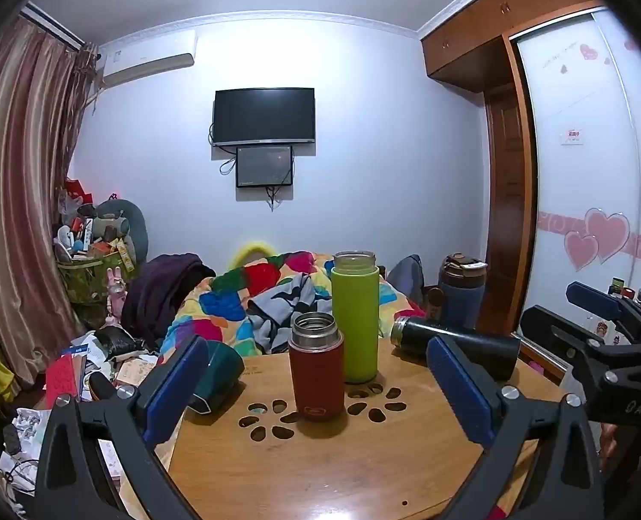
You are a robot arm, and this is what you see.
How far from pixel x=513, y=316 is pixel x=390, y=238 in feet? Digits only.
3.9
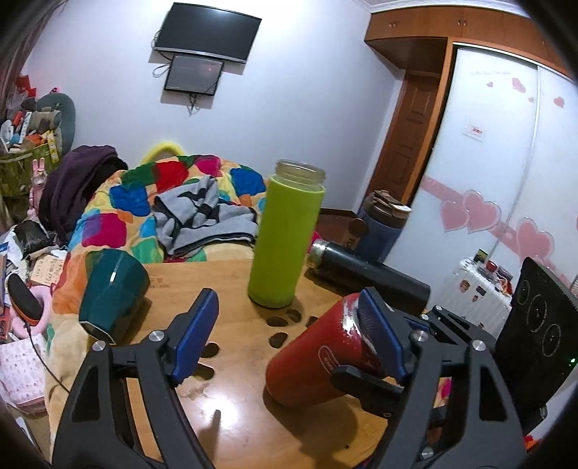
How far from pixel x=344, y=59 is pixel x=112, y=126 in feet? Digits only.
7.1
